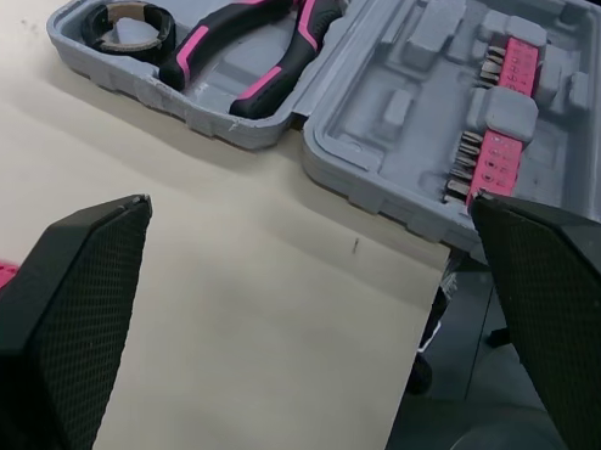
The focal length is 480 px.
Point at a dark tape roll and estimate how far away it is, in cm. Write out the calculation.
Location: (101, 18)
Endpoints: (84, 18), (174, 39)
Size in the image = sqrt((174 - 84)^2 + (39 - 18)^2) = 92 px
Physical size ≈ 4.4 cm
Distance = focal length * physical size / size in the image = 480 * 4.4 / 92 = 23.0 cm
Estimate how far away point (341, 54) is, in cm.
23.2
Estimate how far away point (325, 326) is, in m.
0.162
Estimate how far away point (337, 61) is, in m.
0.227
